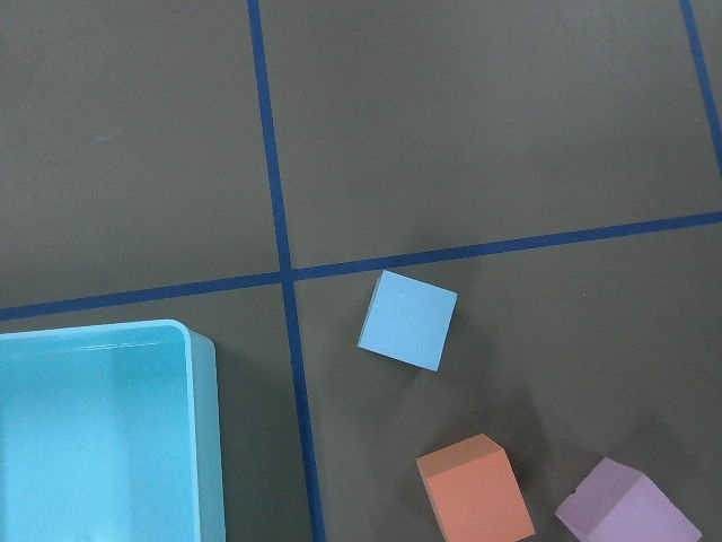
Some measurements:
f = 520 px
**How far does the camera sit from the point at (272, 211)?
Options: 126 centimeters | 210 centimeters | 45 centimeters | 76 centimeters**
45 centimeters

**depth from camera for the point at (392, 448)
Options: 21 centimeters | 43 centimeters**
43 centimeters

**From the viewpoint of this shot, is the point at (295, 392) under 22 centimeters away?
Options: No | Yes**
No

